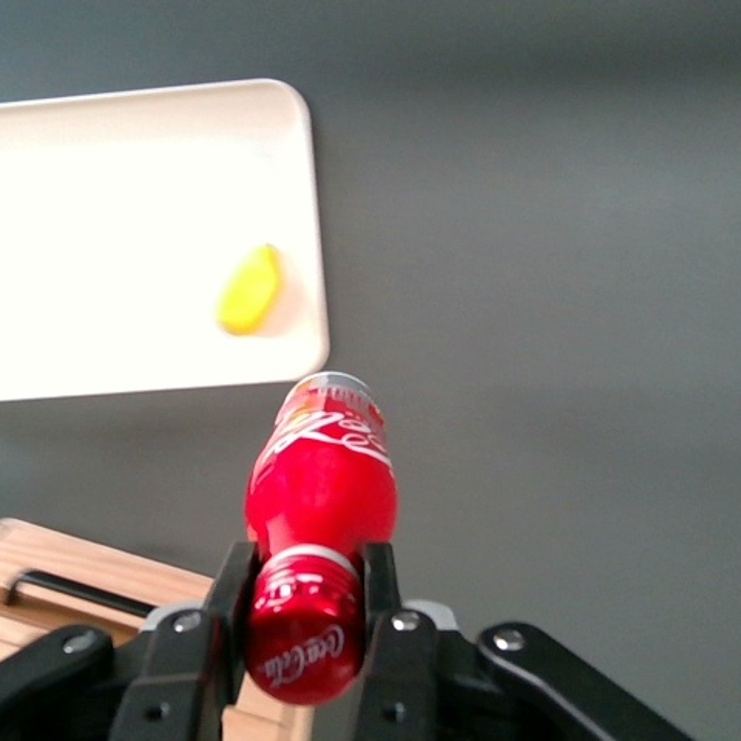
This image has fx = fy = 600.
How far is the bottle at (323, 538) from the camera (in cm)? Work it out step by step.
Real size ≈ 3.9 cm
Edges: (250, 538), (389, 538)
Apparent size = 389 − 250 = 139 px
Distance from the camera = focal length × real size / apparent size = 600 × 3.9 / 139 = 16.8 cm
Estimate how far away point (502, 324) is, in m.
0.553
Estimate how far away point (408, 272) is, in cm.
54.6
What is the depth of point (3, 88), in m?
0.523
